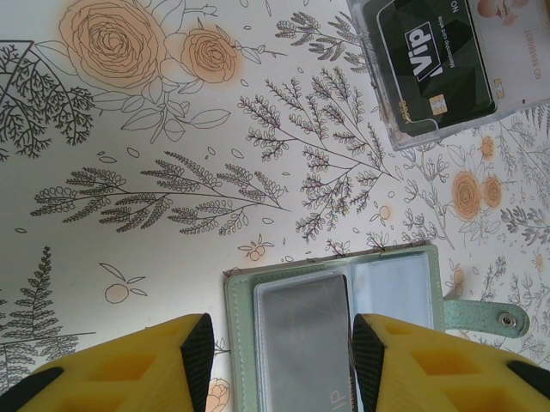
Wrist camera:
Operator: How far off is the card holder at column 387, row 283 from whoever took this picture?
Robot: Approximately 7.9 inches.
Operator: Tell me the distance between the camera and the spot at pixel column 149, row 50.
Robot: Approximately 5.7 inches.
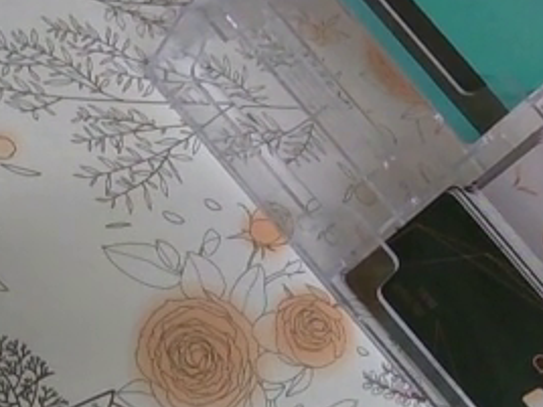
Operator: How far off is the spot at pixel column 515, row 320 from whoever took this picture?
Robot: Approximately 9.7 inches.
Operator: Tell me the distance between the camera and the spot at pixel column 63, row 359.
Robot: Approximately 9.0 inches.
